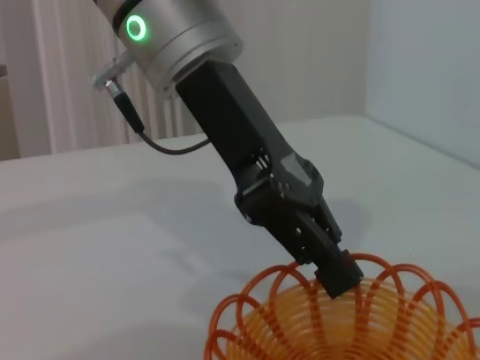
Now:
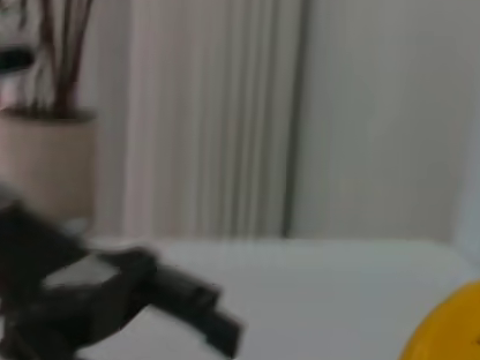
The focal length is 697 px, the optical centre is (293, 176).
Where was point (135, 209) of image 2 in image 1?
[63, 154]
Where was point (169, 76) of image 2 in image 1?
[74, 14]
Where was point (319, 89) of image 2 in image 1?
[227, 7]
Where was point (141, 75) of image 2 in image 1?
[45, 16]
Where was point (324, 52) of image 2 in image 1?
out of view
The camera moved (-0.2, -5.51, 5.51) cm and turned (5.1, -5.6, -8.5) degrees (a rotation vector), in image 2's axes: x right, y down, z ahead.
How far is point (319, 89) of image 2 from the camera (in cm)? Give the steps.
In image 1: (227, 7)
Lens distortion: small
Corrected for the turn = (227, 7) rotated by (-5.1, 5.6, 8.5) degrees = (316, 69)
Parallax in y = 69 − 89 = -20 px
Pixels from centre = 69 − 176 = -107 px
Depth = (focal length × move down − pixels from centre × move ahead) / parallax = (697 × (-5.51) − (-107) × 5.51) / (-20) = (-3840.47 − (-589.57)) / (-20) = -3250.9 / (-20) = 162.5 cm
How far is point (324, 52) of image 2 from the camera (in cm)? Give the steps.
In image 1: out of view, so can't triangulate
Depth ≈ 159.9 cm
